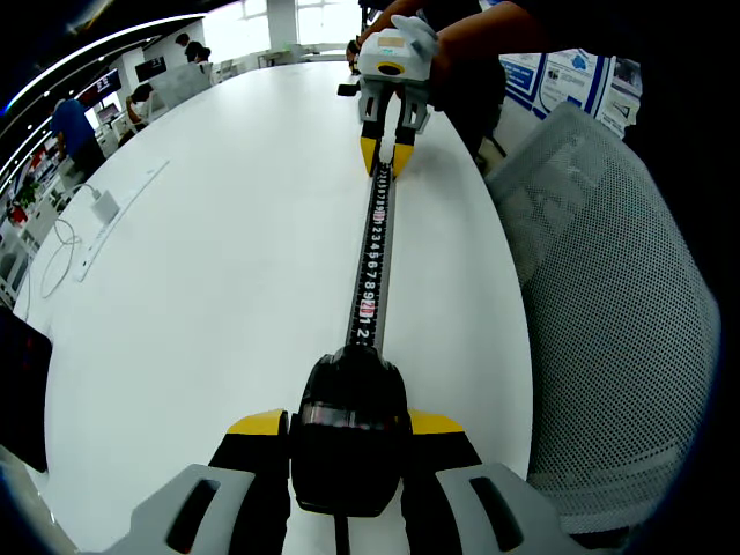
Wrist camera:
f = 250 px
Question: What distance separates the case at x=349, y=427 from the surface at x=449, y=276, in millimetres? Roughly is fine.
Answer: 173

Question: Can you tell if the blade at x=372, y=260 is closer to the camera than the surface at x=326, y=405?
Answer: nope

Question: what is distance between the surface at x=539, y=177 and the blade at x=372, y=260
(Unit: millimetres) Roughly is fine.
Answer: 260

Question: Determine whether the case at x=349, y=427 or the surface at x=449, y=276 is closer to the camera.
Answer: case at x=349, y=427

